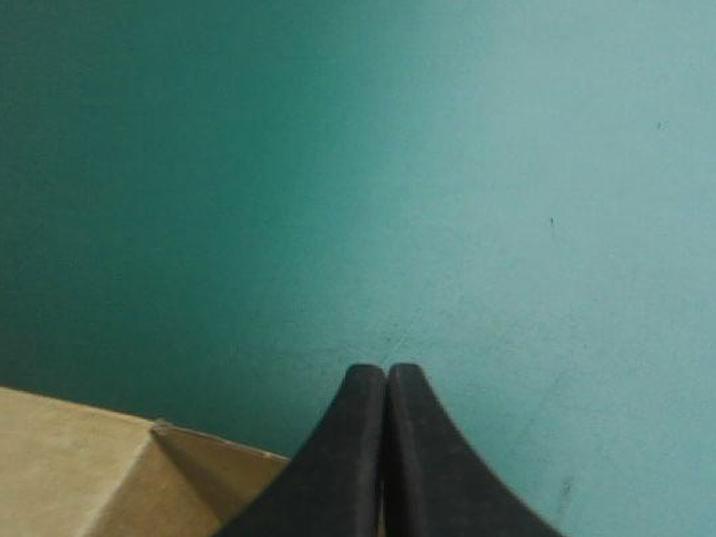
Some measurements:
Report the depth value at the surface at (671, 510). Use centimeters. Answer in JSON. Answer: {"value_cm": 33.9}
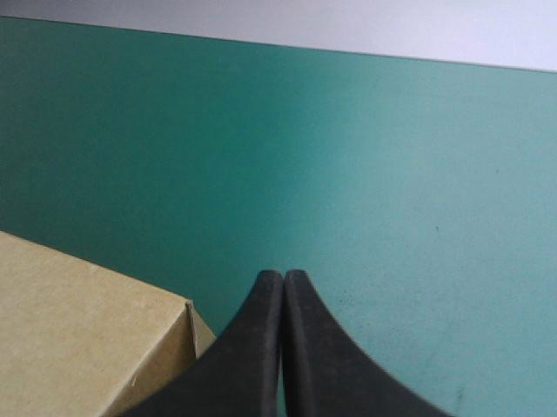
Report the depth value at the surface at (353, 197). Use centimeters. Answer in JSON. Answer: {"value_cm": 45.9}
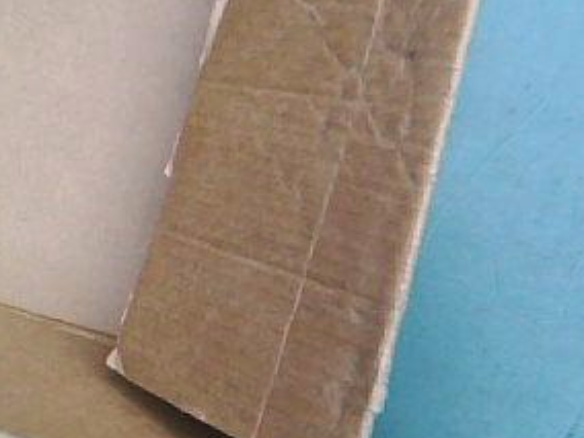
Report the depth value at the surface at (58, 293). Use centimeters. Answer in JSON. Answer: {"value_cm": 34.7}
